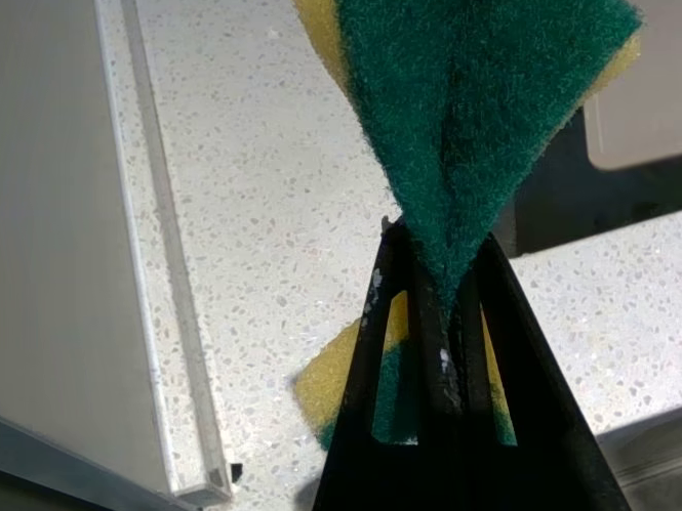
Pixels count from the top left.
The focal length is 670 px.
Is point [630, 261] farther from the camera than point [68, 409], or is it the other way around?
point [630, 261]
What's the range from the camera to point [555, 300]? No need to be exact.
34 centimeters
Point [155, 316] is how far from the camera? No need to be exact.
33 centimeters
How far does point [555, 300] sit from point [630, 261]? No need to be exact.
5 centimeters
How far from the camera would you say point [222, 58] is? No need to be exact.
44 centimeters
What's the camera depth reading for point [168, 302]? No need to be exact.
34 centimeters
